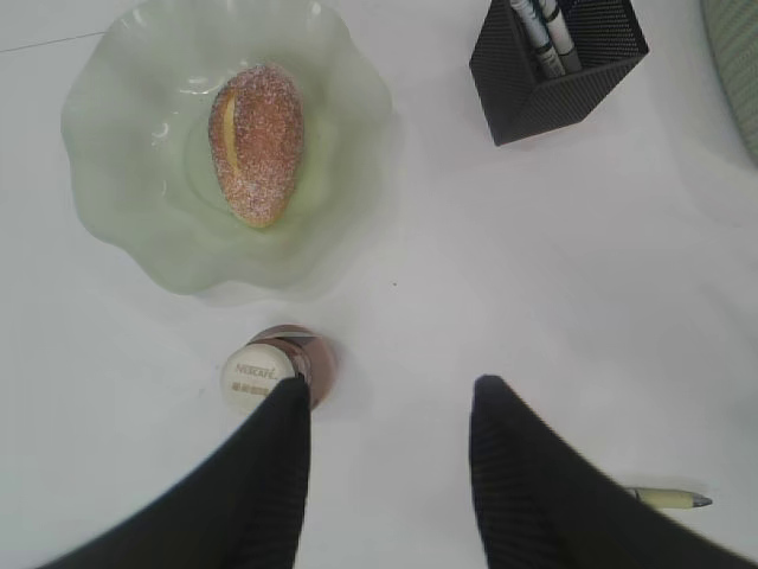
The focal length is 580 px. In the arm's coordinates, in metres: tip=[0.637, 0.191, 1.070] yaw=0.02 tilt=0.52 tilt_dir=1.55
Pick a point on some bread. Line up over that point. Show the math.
Bread: at (256, 113)
Going straight down, the gripper lands at: (372, 370)
Gap right in the image ≈ -0.079 m
Gap up in the image ≈ 0.169 m
Image right, in the arm's axes = (cos(yaw), sin(yaw)) = (cos(0.02), sin(0.02)) = (1.000, 0.020)
Image up, in the arm's axes = (-sin(yaw), cos(yaw)) = (-0.020, 1.000)
Move = gap right * image right + gap up * image up = -0.079 * (1.000, 0.020) + 0.169 * (-0.020, 1.000) = (-0.082, 0.167) m
New position = tip + move = (0.637, 0.191) + (-0.082, 0.167) = (0.555, 0.358) m
Distance to move = sqrt((-0.082)^2 + 0.167^2) = 0.186 m
Lined up before moving (within 0.02 m)? 0.186 >= 0.02, so no
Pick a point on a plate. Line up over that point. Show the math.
Plate: at (148, 196)
Going straight down, the gripper lands at: (372, 370)
Gap right in the image ≈ -0.163 m
Gap up in the image ≈ 0.123 m
Image right, in the arm's axes = (cos(yaw), sin(yaw)) = (cos(0.02), sin(0.02)) = (1.000, 0.020)
Image up, in the arm's axes = (-sin(yaw), cos(yaw)) = (-0.020, 1.000)
Move = gap right * image right + gap up * image up = -0.163 * (1.000, 0.020) + 0.123 * (-0.020, 1.000) = (-0.165, 0.120) m
New position = tip + move = (0.637, 0.191) + (-0.165, 0.120) = (0.472, 0.311) m
Distance to move = sqrt((-0.165)^2 + 0.120^2) = 0.204 m
Lined up before moving (within 0.02 m)? 0.204 >= 0.02, so no
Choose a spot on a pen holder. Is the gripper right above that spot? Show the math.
Pen holder: at (525, 103)
Going straight down, the gripper lands at: (372, 370)
Gap right in the image ≈ 0.093 m
Gap up in the image ≈ 0.171 m
Image right, in the arm's axes = (cos(yaw), sin(yaw)) = (cos(0.02), sin(0.02)) = (1.000, 0.020)
Image up, in the arm's axes = (-sin(yaw), cos(yaw)) = (-0.020, 1.000)
Move = gap right * image right + gap up * image up = 0.093 * (1.000, 0.020) + 0.171 * (-0.020, 1.000) = (0.090, 0.173) m
New position = tip + move = (0.637, 0.191) + (0.090, 0.173) = (0.727, 0.364) m
Distance to move = sqrt(0.090^2 + 0.173^2) = 0.195 m
Lined up (within 0.02 m)? 0.195 >= 0.02, so no
